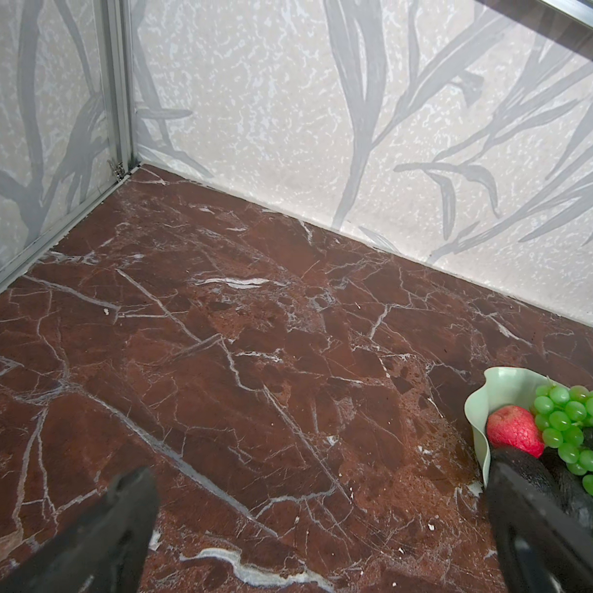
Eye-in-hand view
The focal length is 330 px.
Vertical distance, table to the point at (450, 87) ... 253 millimetres
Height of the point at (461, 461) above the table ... 0 millimetres
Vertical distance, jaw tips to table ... 237 millimetres
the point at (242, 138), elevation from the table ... 77 millimetres
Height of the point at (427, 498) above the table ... 0 millimetres
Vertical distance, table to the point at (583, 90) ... 311 millimetres
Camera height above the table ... 335 millimetres
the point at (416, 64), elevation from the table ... 260 millimetres
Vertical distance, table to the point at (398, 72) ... 244 millimetres
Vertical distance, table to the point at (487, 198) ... 134 millimetres
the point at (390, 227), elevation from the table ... 23 millimetres
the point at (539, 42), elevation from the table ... 334 millimetres
